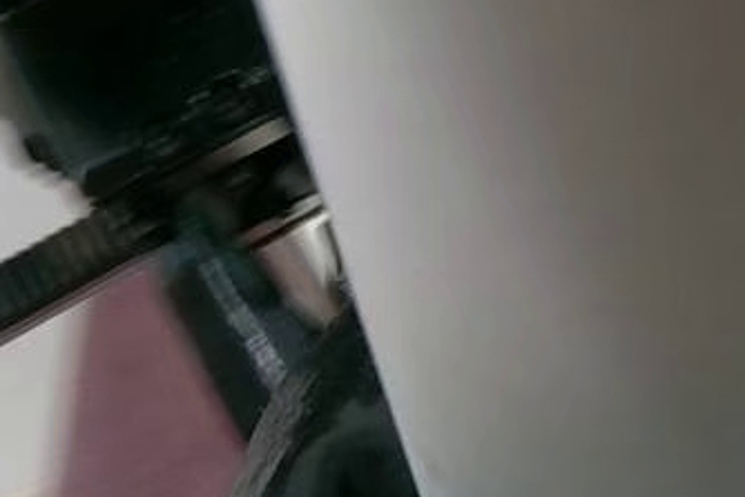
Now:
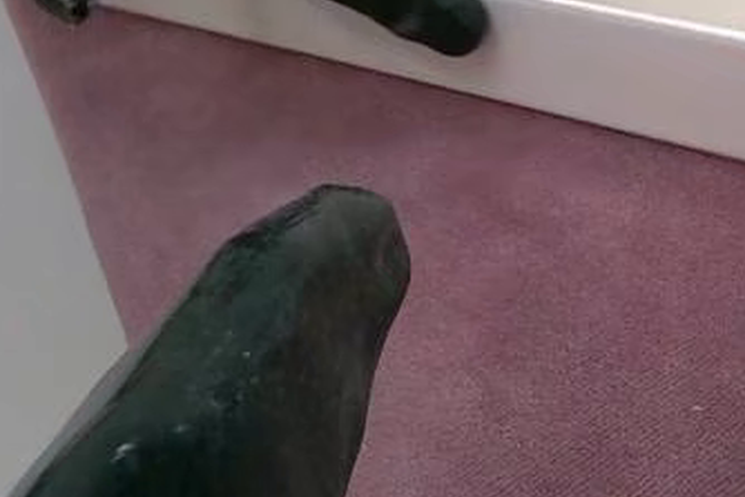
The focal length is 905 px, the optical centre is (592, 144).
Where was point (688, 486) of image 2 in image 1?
out of view
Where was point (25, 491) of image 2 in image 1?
on the gripper
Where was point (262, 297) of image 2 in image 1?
on the gripper
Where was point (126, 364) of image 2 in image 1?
on the gripper
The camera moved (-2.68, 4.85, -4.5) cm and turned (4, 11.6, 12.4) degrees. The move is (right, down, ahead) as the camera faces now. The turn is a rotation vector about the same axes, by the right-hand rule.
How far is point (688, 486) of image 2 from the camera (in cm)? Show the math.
In image 1: out of view, so can't triangulate
Depth ≈ 16.4 cm
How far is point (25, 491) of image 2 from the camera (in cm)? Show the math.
In image 1: it moves with the camera, so can't triangulate
Depth ≈ 5.9 cm
